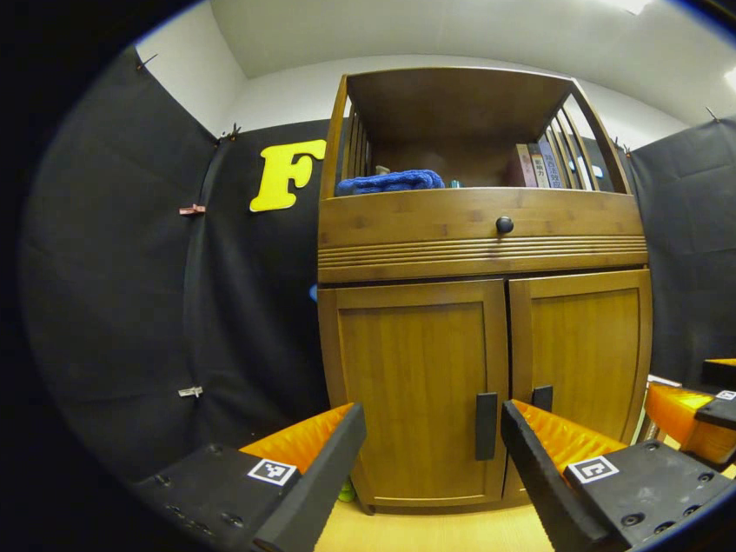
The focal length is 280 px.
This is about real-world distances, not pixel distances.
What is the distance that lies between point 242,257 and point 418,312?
74.6 cm

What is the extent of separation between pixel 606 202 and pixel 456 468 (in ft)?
1.935

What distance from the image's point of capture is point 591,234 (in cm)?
32.9

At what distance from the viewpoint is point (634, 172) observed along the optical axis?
2.589 ft

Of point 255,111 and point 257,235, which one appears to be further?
point 255,111

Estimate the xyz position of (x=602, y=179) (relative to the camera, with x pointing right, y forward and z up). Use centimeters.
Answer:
(94.4, 78.3, 47.8)

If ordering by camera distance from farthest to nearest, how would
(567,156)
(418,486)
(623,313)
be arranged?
(567,156)
(418,486)
(623,313)

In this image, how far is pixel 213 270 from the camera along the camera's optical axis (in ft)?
2.968

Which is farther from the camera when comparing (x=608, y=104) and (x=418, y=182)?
(x=608, y=104)

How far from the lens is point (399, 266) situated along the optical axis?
39.9 centimetres

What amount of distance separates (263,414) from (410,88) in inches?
49.12

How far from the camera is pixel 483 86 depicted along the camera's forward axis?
0.501 meters

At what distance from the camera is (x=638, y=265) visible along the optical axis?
0.300 m

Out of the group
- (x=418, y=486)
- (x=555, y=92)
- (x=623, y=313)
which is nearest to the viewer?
(x=623, y=313)

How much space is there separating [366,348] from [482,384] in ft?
0.611

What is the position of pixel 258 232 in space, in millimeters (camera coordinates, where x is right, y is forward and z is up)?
(-391, 917, 168)

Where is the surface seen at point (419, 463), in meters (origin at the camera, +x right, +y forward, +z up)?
(0.065, 0.371, -0.366)

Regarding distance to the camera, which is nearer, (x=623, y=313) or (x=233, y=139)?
(x=623, y=313)

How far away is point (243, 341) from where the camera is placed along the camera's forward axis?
0.884 m

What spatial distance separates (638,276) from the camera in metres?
0.299

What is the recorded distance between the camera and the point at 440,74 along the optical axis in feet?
1.582

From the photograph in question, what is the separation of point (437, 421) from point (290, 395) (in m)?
0.662

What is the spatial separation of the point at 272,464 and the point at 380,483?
476 millimetres
